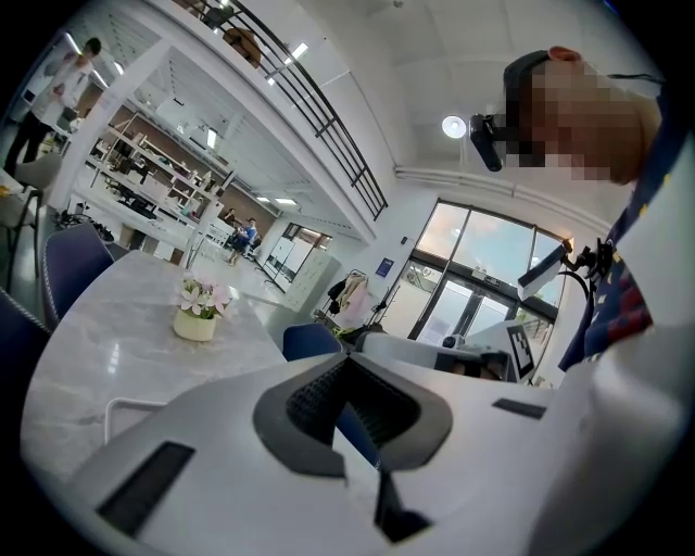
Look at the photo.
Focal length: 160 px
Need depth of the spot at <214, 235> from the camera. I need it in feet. 12.2 ft
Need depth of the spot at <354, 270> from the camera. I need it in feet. 13.0 ft
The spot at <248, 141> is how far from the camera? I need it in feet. 8.1 ft
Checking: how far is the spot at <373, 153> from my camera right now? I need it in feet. 11.0 ft
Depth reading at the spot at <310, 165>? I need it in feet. 7.7 ft
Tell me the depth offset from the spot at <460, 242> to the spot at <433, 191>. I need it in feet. 1.8 ft
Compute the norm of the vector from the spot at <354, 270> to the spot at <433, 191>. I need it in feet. 9.9 ft
